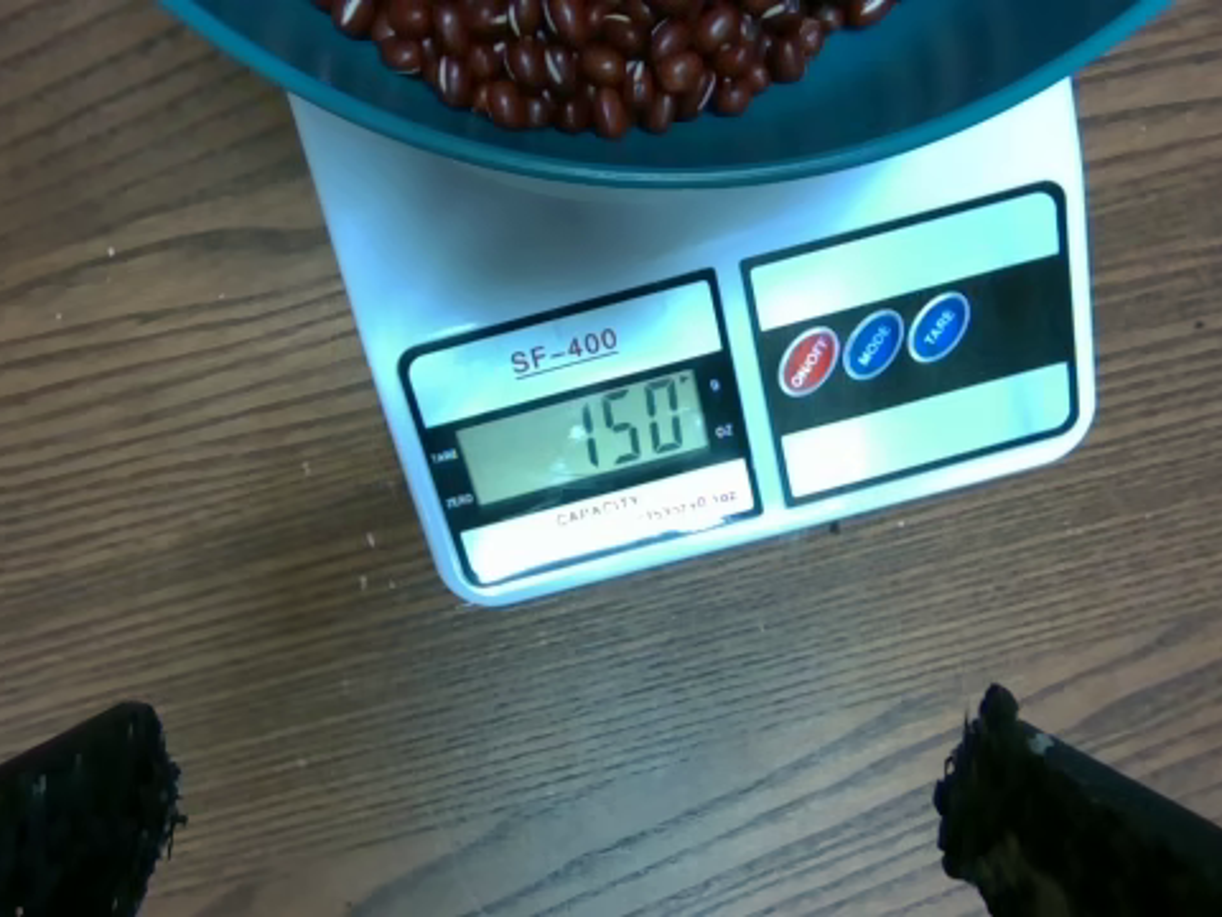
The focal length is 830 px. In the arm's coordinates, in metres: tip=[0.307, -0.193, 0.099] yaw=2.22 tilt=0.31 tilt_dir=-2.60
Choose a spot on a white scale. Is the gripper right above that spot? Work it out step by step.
White scale: pixel (691, 370)
Going straight down, the gripper lands at: (560, 549)
Offset right in the picture ≈ 0.027 m
Offset up in the picture ≈ 0.041 m
Picture right, in the arm's axes = (cos(yaw), sin(yaw)) = (cos(2.22), sin(2.22)) = (-0.605, 0.797)
Picture up, in the arm's axes = (-sin(yaw), cos(yaw)) = (-0.797, -0.605)
Move = offset right × picture right + offset up × picture up = 0.027 × (-0.605, 0.797) + 0.041 × (-0.797, -0.605) = (-0.049, -0.003) m
New position = tip + move = (0.307, -0.193) + (-0.049, -0.003) = (0.258, -0.196) m
Length of the move = √((-0.049)² + (-0.003)²) = 0.049 m
Lined up (within 0.02 m)? 0.049 ≥ 0.02, so no
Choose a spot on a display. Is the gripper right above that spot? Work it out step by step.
Display: pixel (635, 424)
Going straight down, the gripper lands at: (560, 549)
Offset right in the picture ≈ 0.016 m
Offset up in the picture ≈ 0.029 m
Picture right, in the arm's axes = (cos(yaw), sin(yaw)) = (cos(2.22), sin(2.22)) = (-0.605, 0.797)
Picture up, in the arm's axes = (-sin(yaw), cos(yaw)) = (-0.797, -0.605)
Move = offset right × picture right + offset up × picture up = 0.016 × (-0.605, 0.797) + 0.029 × (-0.797, -0.605) = (-0.033, -0.005) m
New position = tip + move = (0.307, -0.193) + (-0.033, -0.005) = (0.274, -0.198) m
Length of the move = √((-0.033)² + (-0.005)²) = 0.033 m
Lined up (within 0.02 m)? 0.033 ≥ 0.02, so no
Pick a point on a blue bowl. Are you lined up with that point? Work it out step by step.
Blue bowl: pixel (871, 123)
Going straight down, the gripper lands at: (560, 549)
Offset right in the picture ≈ 0.036 m
Offset up in the picture ≈ 0.073 m
Picture right, in the arm's axes = (cos(yaw), sin(yaw)) = (cos(2.22), sin(2.22)) = (-0.605, 0.797)
Picture up, in the arm's axes = (-sin(yaw), cos(yaw)) = (-0.797, -0.605)
Move = offset right × picture right + offset up × picture up = 0.036 × (-0.605, 0.797) + 0.073 × (-0.797, -0.605) = (-0.080, -0.015) m
New position = tip + move = (0.307, -0.193) + (-0.080, -0.015) = (0.227, -0.208) m
Length of the move = √((-0.080)² + (-0.015)²) = 0.081 m
Lined up (within 0.02 m)? 0.081 ≥ 0.02, so no
